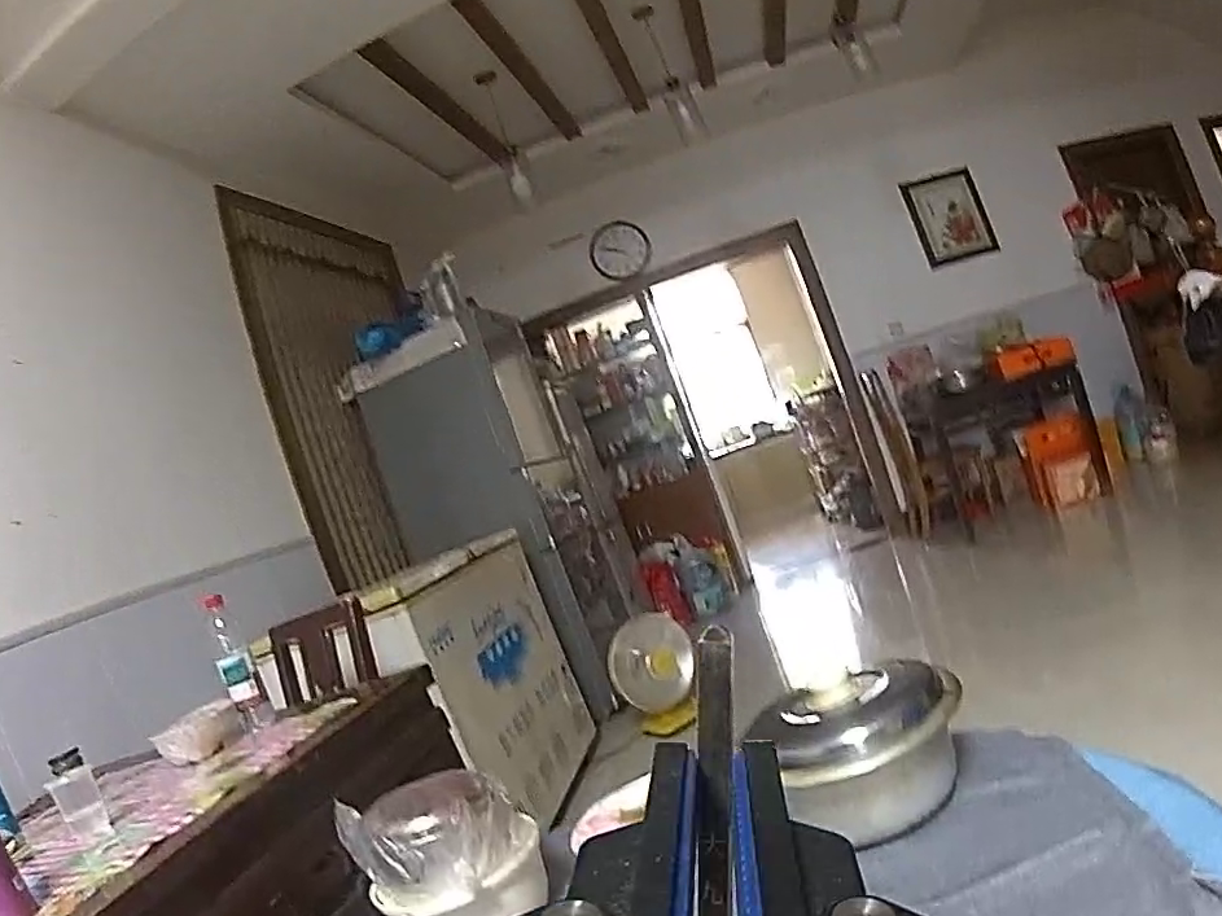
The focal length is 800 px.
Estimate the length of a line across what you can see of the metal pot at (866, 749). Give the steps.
Real size ≈ 14.5 cm
Edge pixels: (843, 679), (892, 837)
Size in the image = √((892 − 843)² + (837 − 679)²) = 165 px
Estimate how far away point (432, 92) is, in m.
2.82
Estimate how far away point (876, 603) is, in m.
3.55
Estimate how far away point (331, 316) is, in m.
3.17
